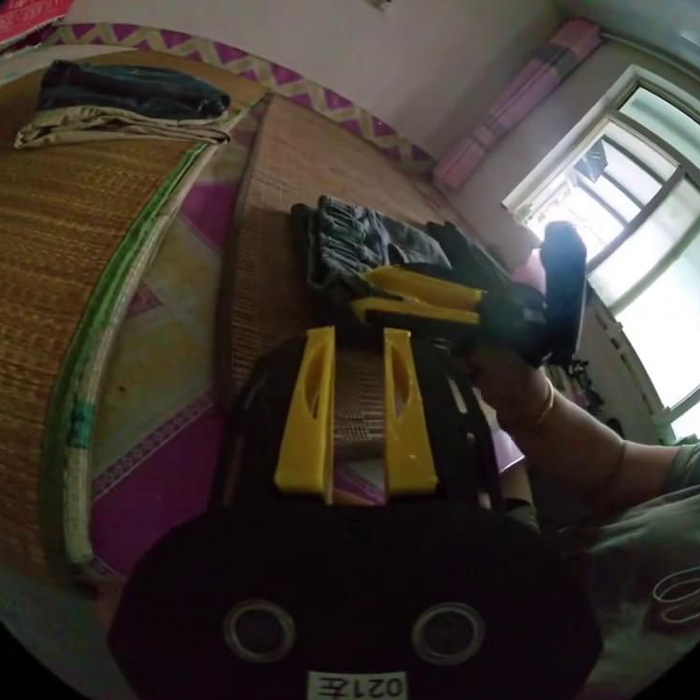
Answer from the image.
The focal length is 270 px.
### Tell me which of the spot at column 303, row 457 and the spot at column 473, row 126 sits nearer to the lens.
The spot at column 303, row 457

### In this picture, how far from the camera is the spot at column 417, row 525?
50 mm

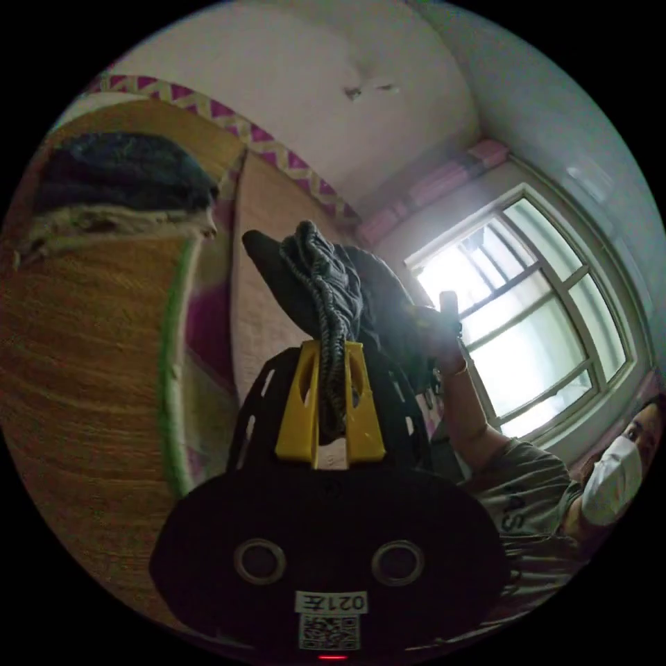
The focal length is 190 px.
### Tell me which of the spot at column 474, row 205 and the spot at column 375, row 408 sits nearer to the lens.
The spot at column 375, row 408

### In this picture, how far from the camera is the spot at column 356, row 423?
72 mm

